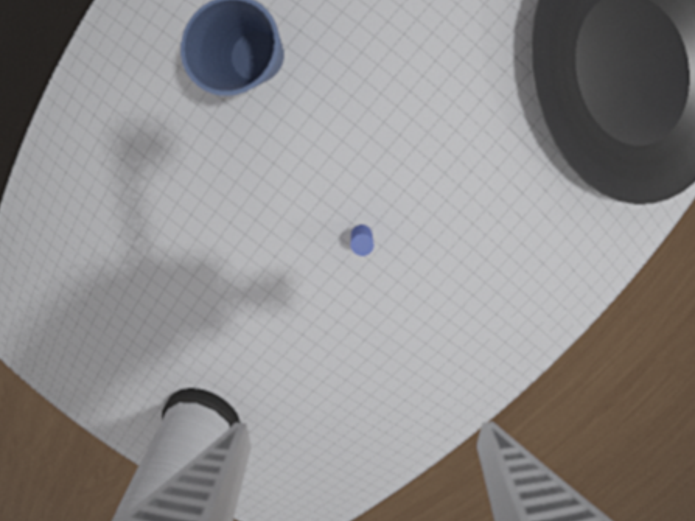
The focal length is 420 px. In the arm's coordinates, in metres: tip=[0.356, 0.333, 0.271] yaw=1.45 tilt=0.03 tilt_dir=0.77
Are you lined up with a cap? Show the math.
Cap: pixel (363, 240)
Going straight down, the gripper lands at: (357, 235)
Offset right in the picture ≈ 0.004 m
Offset up in the picture ≈ -0.003 m
Picture right, in the arm's axes = (cos(yaw), sin(yaw)) = (cos(1.45), sin(1.45)) = (0.121, 0.993)
Picture up, in the arm's axes = (-sin(yaw), cos(yaw)) = (-0.993, 0.121)
Move = offset right × picture right + offset up × picture up = 0.004 × (0.121, 0.993) + (-0.003) × (-0.993, 0.121) = (0.003, 0.004) m
Target = tip + move = (0.356, 0.333) + (0.003, 0.004) = (0.359, 0.337) m
Length of the move = √(0.003² + 0.004²) = 0.005 m
Lined up (within 0.02 m)? 0.005 < 0.02, so yes
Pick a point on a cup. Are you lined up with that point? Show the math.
Cup: pixel (230, 45)
Going straight down, the gripper lands at: (357, 235)
Offset right in the picture ≈ -0.097 m
Offset up in the picture ≈ 0.152 m
Picture right, in the arm's axes = (cos(yaw), sin(yaw)) = (cos(1.45), sin(1.45)) = (0.121, 0.993)
Picture up, in the arm's axes = (-sin(yaw), cos(yaw)) = (-0.993, 0.121)
Move = offset right × picture right + offset up × picture up = -0.097 × (0.121, 0.993) + 0.152 × (-0.993, 0.121) = (-0.163, -0.078) m
Target = tip + move = (0.356, 0.333) + (-0.163, -0.078) = (0.193, 0.255) m
Length of the move = √((-0.163)² + (-0.078)²) = 0.181 m
Lined up (within 0.02 m)? 0.181 ≥ 0.02, so no
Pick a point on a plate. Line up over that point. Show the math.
Plate: pixel (632, 69)
Going straight down, the gripper lands at: (357, 235)
Offset right in the picture ≈ 0.253 m
Offset up in the picture ≈ 0.148 m
Picture right, in the arm's axes = (cos(yaw), sin(yaw)) = (cos(1.45), sin(1.45)) = (0.121, 0.993)
Picture up, in the arm's axes = (-sin(yaw), cos(yaw)) = (-0.993, 0.121)
Move = offset right × picture right + offset up × picture up = 0.253 × (0.121, 0.993) + 0.148 × (-0.993, 0.121) = (-0.116, 0.269) m
Target = tip + move = (0.356, 0.333) + (-0.116, 0.269) = (0.240, 0.602) m
Length of the move = √((-0.116)² + 0.269²) = 0.293 m
Lined up to begin with (within 0.02 m)? 0.293 ≥ 0.02, so no
